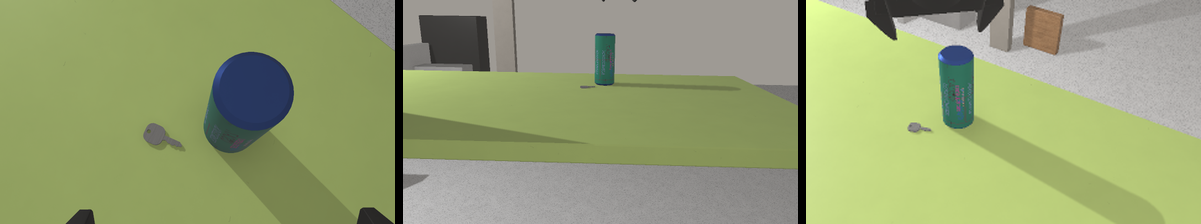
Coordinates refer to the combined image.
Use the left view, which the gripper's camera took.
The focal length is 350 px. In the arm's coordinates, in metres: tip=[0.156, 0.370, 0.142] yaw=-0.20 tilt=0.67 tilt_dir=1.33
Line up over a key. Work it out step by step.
Key: pixel (158, 135)
Spot straight below the gripper: (201, 205)
Offset right in the image ≈ -0.042 m
Offset up in the image ≈ 0.066 m
Image right, in the arm's axes = (cos(yaw), sin(yaw)) = (cos(-0.20), sin(-0.20)) = (0.980, -0.199)
Image up, in the arm's axes = (-sin(yaw), cos(yaw)) = (0.199, 0.980)
Move = offset right × image right + offset up × image up = -0.042 × (0.980, -0.199) + 0.066 × (0.199, 0.980) = (-0.028, 0.073) m
Target = tip + move = (0.156, 0.370) + (-0.028, 0.073) = (0.128, 0.443) m
Length of the move = √((-0.028)² + 0.073²) = 0.078 m
Lined up before moving (within 0.02 m)? 0.078 ≥ 0.02, so no
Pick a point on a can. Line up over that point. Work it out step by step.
Can: pixel (246, 101)
Spot straight below the gripper: (201, 205)
Offset right in the image ≈ 0.023 m
Offset up in the image ≈ 0.067 m
Image right, in the arm's axes = (cos(yaw), sin(yaw)) = (cos(-0.20), sin(-0.20)) = (0.980, -0.199)
Image up, in the arm's axes = (-sin(yaw), cos(yaw)) = (0.199, 0.980)
Move = offset right × image right + offset up × image up = 0.023 × (0.980, -0.199) + 0.067 × (0.199, 0.980) = (0.036, 0.061) m
Target = tip + move = (0.156, 0.370) + (0.036, 0.061) = (0.192, 0.431) m
Length of the move = √(0.036² + 0.061²) = 0.071 m
Lined up before moving (within 0.02 m)? 0.071 ≥ 0.02, so no
